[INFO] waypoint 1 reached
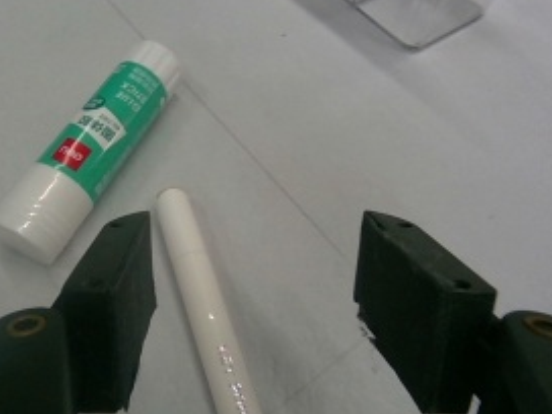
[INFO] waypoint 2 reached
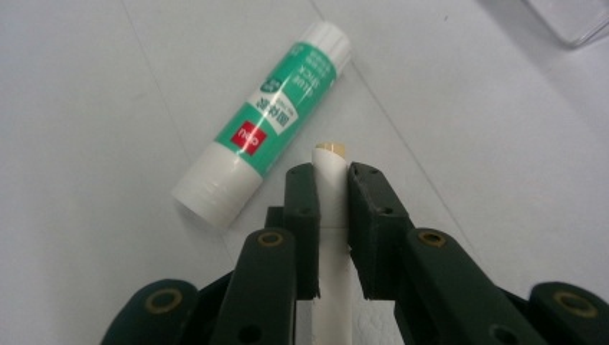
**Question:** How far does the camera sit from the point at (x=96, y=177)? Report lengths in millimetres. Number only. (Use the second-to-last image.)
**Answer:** 149

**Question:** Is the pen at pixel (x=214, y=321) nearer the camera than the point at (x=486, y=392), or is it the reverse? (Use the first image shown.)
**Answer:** point at (x=486, y=392)

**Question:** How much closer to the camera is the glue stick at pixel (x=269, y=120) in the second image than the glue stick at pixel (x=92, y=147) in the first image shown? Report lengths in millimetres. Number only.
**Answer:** 29

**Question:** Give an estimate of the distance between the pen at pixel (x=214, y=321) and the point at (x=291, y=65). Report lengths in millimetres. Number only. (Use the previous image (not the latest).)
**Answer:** 133

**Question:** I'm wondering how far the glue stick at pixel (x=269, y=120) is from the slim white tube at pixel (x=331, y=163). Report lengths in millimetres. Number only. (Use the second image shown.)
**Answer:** 38

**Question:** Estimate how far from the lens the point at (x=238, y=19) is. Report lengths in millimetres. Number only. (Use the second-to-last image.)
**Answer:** 228

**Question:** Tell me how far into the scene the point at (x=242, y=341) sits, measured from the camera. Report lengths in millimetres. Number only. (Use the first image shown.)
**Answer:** 147

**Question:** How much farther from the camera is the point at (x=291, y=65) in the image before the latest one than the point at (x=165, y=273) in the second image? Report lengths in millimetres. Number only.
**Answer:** 89

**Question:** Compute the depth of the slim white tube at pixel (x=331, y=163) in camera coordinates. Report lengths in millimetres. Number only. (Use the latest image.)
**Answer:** 93

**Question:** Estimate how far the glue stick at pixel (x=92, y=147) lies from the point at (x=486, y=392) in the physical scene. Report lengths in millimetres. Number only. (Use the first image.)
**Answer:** 133

